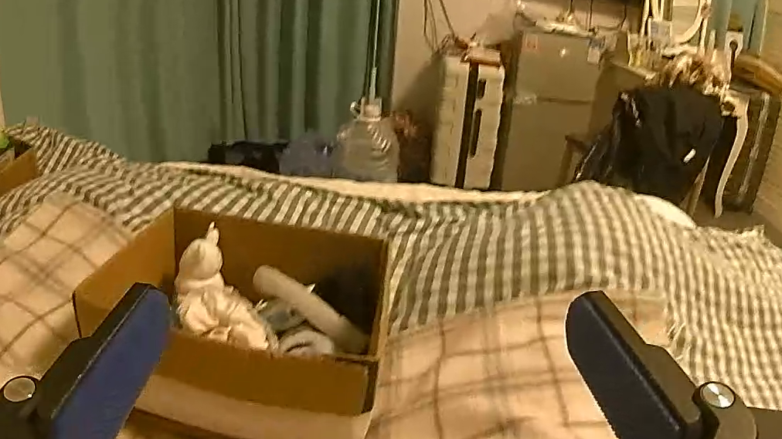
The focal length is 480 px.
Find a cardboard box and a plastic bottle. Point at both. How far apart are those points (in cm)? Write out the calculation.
Cardboard box: pixel (291, 405), depth ≈ 27.7 cm
Plastic bottle: pixel (368, 154), depth ≈ 187.9 cm
Difference in the image plane ≈ 16.0 cm
Depth difference = 187.9 − 27.7 = 160.2 cm
Distance = √(difference in the image plane² + depth difference²) = √(16.0² + 160.2²) = 161.0 cm
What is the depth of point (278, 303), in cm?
40.7
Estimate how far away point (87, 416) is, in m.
0.064
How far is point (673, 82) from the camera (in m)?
1.359
